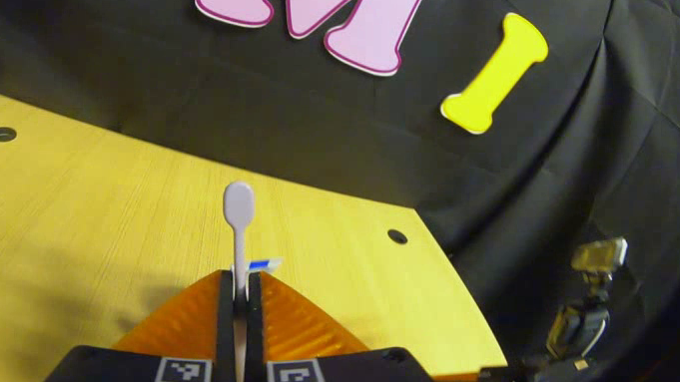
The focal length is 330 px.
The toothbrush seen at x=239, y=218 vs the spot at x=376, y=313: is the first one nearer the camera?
yes
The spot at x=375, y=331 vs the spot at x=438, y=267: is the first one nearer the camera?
yes
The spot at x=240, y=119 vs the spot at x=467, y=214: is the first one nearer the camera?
yes
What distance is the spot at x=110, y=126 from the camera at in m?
0.47 m
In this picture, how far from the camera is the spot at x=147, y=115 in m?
0.47 m
